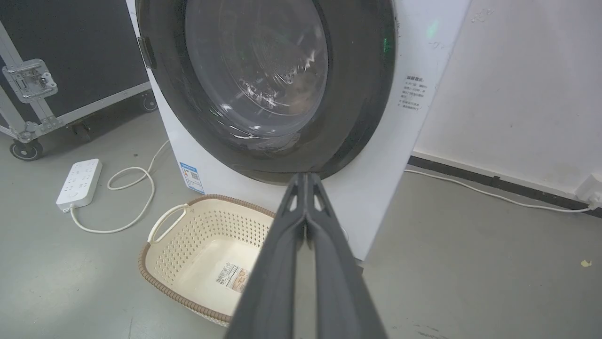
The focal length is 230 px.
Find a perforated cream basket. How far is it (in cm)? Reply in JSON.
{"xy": [197, 260], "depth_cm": 60.4}
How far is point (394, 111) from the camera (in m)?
0.347
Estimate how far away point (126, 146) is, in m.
1.023
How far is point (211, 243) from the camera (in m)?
0.641
